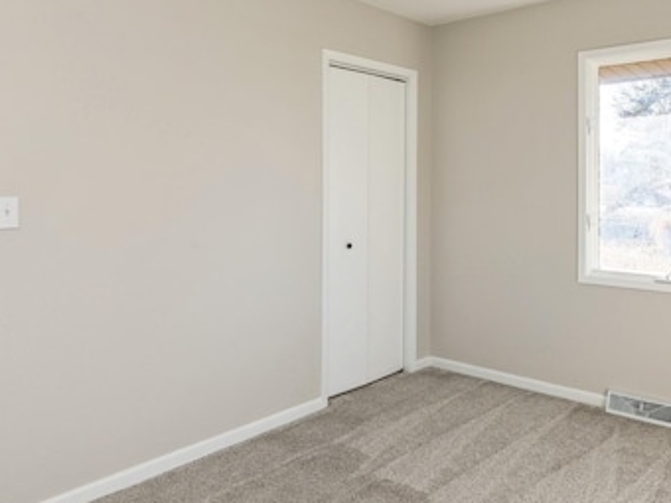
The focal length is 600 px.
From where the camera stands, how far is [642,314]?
3.27 m

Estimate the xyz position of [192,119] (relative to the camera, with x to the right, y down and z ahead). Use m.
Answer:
(-0.67, -0.65, 2.99)

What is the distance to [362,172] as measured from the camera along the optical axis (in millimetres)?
3963

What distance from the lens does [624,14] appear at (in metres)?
3.17

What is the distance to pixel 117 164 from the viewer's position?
2766mm

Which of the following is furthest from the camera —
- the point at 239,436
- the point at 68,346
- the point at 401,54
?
the point at 401,54

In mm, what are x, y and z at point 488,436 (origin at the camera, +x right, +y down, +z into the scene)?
(819, 969, 3181)

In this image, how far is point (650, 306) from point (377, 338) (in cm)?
177

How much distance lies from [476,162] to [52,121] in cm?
256

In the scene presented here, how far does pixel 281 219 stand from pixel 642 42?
2.27 metres

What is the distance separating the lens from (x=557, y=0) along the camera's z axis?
3.47m

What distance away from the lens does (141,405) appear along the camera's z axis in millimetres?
2958

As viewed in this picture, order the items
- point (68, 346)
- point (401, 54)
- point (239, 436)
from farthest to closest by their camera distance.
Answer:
point (401, 54)
point (239, 436)
point (68, 346)

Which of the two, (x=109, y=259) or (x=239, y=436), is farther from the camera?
(x=239, y=436)

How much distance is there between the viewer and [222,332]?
3217 millimetres

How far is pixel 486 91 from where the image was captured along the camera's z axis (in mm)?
3922

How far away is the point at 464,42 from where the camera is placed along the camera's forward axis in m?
4.02

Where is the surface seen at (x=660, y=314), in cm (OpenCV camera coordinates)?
(183, 36, 319)

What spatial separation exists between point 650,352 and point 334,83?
96.9 inches

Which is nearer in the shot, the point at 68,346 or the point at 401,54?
the point at 68,346

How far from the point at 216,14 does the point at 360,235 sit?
5.38 ft

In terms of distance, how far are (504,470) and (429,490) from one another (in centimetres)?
39

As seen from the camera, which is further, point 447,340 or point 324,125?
point 447,340
